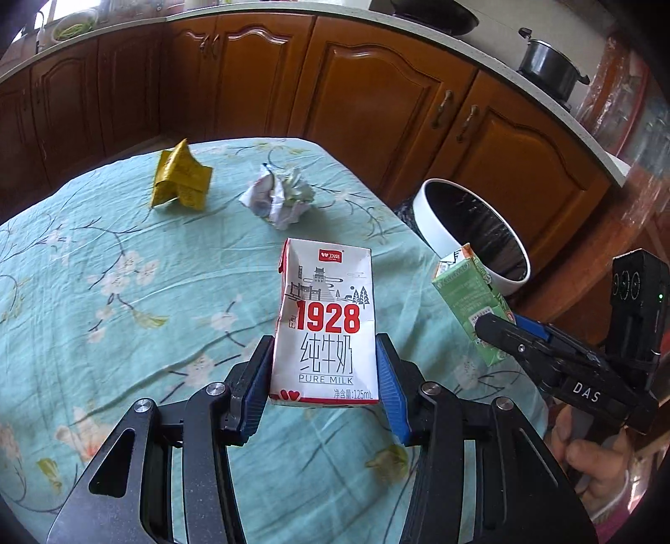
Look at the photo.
- How do the white carton @ column 324, row 339 and the cloth @ column 124, row 301 compare, which is closer to the camera?
= white carton
- How wide is the white carton @ column 324, row 339, for grasping purposes? In centimeters, please. Number only.
= 4
